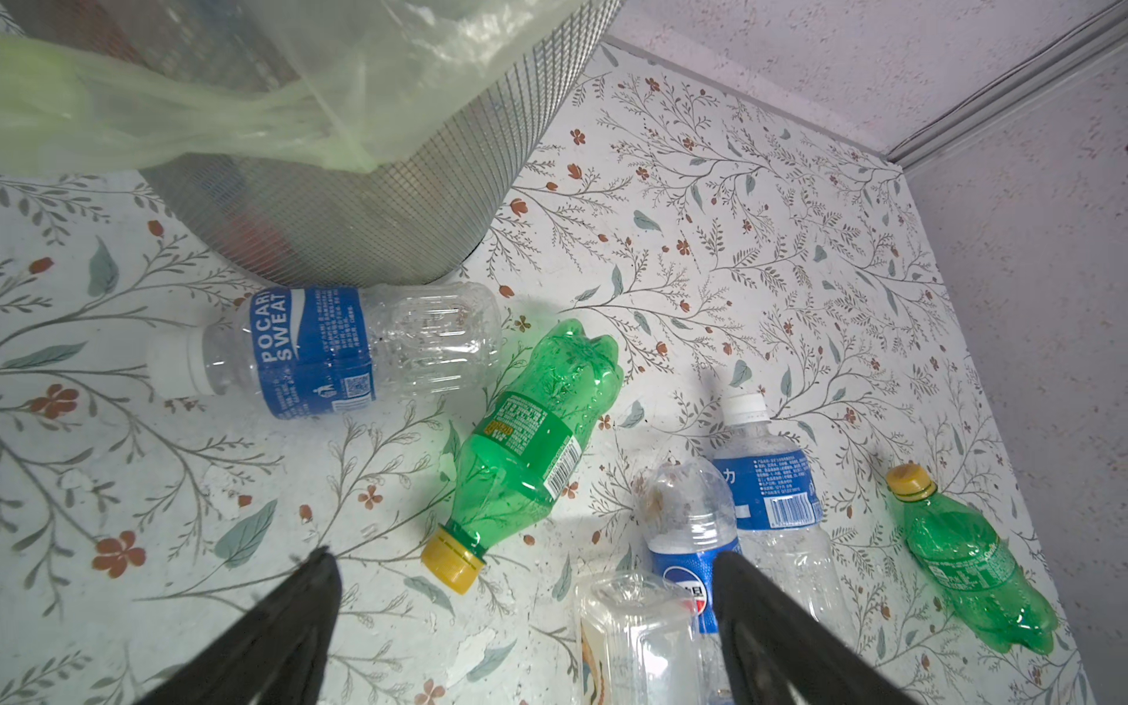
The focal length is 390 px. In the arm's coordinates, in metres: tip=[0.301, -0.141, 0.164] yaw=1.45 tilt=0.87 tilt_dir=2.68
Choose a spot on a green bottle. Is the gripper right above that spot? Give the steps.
Green bottle: at (519, 456)
Going straight down, the gripper lands at: (452, 534)
Gap right in the image: about 0.029 m
Gap up in the image: about 0.035 m
Image right, in the arm's axes = (cos(yaw), sin(yaw)) = (cos(1.45), sin(1.45)) = (0.121, 0.993)
Image up, in the arm's axes = (-sin(yaw), cos(yaw)) = (-0.993, 0.121)
Move = gap right * image right + gap up * image up = 0.029 * (0.121, 0.993) + 0.035 * (-0.993, 0.121) = (-0.031, 0.033) m
Target = tip + move = (0.301, -0.141) + (-0.031, 0.033) = (0.270, -0.108) m
Distance to move = sqrt((-0.031)^2 + 0.033^2) = 0.045 m
Lined up (within 0.02 m)? 0.045 >= 0.02, so no
